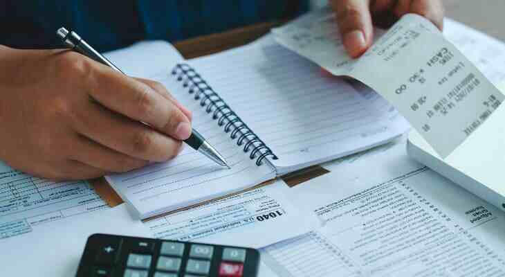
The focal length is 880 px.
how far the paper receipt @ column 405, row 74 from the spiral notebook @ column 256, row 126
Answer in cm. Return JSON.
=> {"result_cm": 9.9}
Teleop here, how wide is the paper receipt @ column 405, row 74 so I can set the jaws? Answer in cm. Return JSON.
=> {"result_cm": 5.5}
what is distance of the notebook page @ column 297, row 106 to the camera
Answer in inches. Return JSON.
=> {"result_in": 23.1}
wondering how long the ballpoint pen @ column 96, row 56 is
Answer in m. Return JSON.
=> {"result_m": 0.130}
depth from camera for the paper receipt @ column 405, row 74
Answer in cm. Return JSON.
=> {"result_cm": 53.9}
